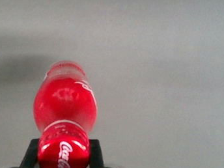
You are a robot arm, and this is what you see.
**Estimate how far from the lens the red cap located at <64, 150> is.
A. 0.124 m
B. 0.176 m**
A

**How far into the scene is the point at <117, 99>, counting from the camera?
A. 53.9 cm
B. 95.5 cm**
A

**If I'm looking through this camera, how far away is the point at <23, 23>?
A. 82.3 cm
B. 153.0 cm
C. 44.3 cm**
C

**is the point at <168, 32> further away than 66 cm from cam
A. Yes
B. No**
B

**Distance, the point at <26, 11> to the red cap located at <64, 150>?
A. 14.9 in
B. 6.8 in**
A

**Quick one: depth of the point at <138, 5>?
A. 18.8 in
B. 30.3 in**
A

